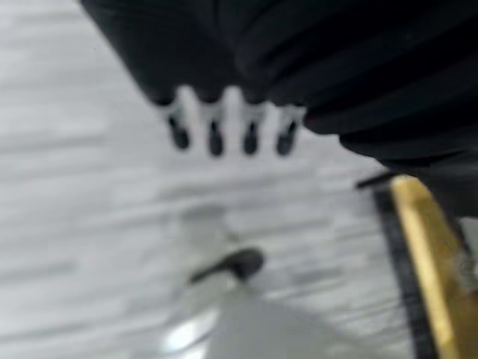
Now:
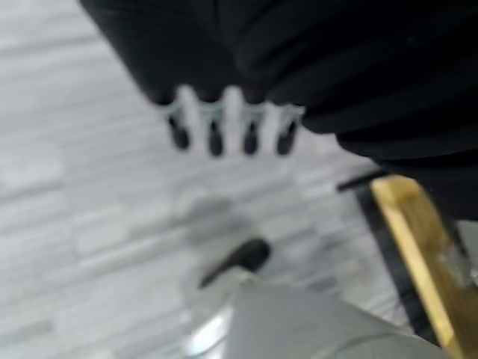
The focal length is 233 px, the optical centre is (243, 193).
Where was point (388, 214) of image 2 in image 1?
[404, 213]
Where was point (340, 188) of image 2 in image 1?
[359, 186]
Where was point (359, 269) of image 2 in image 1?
[367, 265]
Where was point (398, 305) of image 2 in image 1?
[400, 306]
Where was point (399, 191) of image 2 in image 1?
[418, 191]
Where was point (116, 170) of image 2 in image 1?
[155, 135]
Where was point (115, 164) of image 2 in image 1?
[154, 129]
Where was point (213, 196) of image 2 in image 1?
[239, 173]
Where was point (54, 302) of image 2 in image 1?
[83, 243]
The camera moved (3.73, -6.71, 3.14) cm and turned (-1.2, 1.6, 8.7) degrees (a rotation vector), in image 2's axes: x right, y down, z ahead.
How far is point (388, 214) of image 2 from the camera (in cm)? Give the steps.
Same point in image 1: (404, 213)
Lens distortion: small
Without the rotation = (404, 213) rotated by (1.2, -1.6, -8.7) degrees = (395, 184)
Shift in y = 184 - 214 = -30 px
Pixels from centre = 184 - 193 = -9 px
Depth = (focal length · move down - pixels from centre · move ahead) / shift = (233 · (-6.71) - (-9) · 3.14) / (-30) = (-1563.43 - (-28.26)) / (-30) = -1535.17 / (-30) = 51.2 cm
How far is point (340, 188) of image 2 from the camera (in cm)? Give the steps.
Same point in image 1: (359, 186)
Lens distortion: small
Without the rotation = (359, 186) rotated by (1.2, -1.6, -8.7) degrees = (348, 164)
Shift in y = 164 - 188 = -24 px
Pixels from centre = 164 - 193 = -29 px
Depth = (focal length · move down - pixels from centre · move ahead) / shift = (233 · (-6.71) - (-29) · 3.14) / (-24) = (-1563.43 - (-91.06)) / (-24) = -1472.37 / (-24) = 61.3 cm
